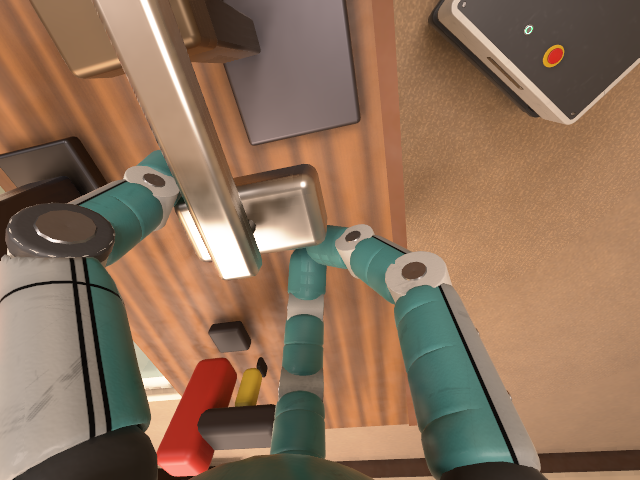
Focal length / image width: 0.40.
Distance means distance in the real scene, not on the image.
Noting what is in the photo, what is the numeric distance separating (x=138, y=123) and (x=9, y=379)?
0.332 metres

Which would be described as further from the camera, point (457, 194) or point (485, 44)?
point (457, 194)

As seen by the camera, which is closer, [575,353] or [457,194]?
[457,194]

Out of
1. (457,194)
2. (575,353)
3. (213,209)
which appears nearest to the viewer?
(213,209)

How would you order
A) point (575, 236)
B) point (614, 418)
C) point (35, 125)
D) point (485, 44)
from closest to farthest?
point (35, 125), point (485, 44), point (575, 236), point (614, 418)

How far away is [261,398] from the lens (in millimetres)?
588

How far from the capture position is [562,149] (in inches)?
41.41

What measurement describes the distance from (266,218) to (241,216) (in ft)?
0.067

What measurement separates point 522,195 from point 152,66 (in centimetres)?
141.7

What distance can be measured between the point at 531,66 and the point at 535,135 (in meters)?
0.416

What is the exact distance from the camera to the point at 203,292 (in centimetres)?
43.0

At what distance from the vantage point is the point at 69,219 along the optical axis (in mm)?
63

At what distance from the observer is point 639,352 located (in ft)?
5.381

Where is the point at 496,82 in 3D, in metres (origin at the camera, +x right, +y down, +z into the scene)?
(0.550, -0.491, 0.857)

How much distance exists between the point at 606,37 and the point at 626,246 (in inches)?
41.74

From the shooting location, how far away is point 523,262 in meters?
1.334

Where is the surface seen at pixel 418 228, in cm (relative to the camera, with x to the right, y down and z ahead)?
(45.1, -5.3, 125.9)

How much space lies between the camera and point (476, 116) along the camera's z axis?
100.4 centimetres

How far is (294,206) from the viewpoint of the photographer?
3.91 inches

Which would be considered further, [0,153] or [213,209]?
[0,153]

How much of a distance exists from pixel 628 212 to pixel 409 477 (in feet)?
8.547

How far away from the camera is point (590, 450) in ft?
7.574

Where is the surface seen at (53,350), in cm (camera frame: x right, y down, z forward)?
(-4.4, 1.8, 4.6)
